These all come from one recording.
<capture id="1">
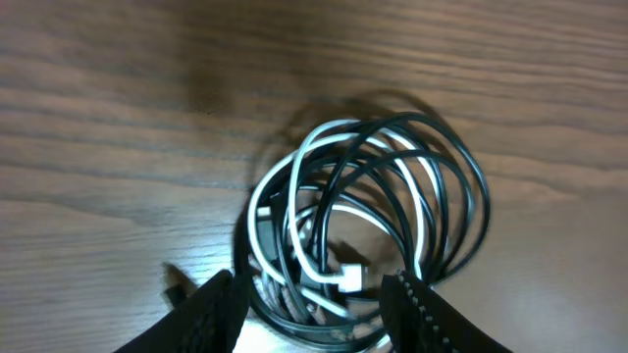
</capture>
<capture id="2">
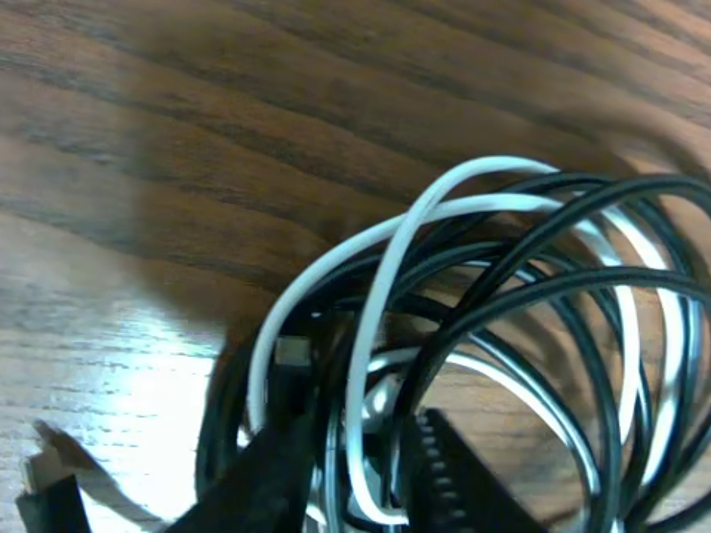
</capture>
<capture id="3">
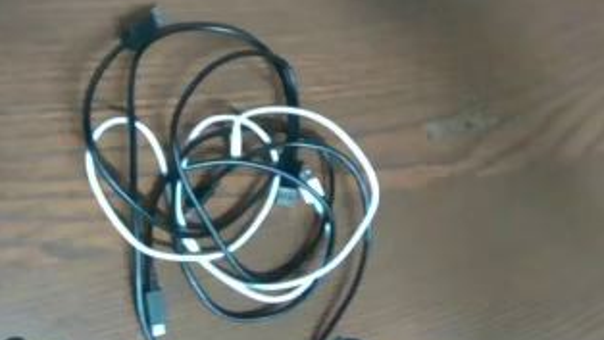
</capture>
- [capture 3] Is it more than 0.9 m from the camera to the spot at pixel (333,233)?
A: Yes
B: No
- B: No
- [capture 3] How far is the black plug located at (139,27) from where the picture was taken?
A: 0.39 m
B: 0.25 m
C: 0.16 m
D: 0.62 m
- A: 0.39 m
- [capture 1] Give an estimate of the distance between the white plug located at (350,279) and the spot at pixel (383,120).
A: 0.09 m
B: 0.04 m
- A: 0.09 m
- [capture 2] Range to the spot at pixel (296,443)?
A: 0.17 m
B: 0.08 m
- B: 0.08 m
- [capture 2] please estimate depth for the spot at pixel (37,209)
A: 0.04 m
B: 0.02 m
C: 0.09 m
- C: 0.09 m
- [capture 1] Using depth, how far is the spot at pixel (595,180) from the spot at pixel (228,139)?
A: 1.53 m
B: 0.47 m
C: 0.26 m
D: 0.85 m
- C: 0.26 m
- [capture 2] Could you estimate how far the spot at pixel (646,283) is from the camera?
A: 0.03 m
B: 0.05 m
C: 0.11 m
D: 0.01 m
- C: 0.11 m
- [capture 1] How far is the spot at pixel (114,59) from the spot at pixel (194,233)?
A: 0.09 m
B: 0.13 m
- A: 0.09 m
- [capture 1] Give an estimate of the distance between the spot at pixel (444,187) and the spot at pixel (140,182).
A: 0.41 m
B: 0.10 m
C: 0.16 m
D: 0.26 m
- C: 0.16 m
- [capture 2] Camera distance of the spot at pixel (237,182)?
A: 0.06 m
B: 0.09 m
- B: 0.09 m
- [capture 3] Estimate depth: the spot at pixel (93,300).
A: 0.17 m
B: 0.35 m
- B: 0.35 m
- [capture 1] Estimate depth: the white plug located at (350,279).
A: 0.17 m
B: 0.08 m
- A: 0.17 m
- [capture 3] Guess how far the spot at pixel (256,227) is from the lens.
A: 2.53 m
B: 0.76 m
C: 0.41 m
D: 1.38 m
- C: 0.41 m
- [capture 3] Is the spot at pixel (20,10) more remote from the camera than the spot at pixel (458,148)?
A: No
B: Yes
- A: No
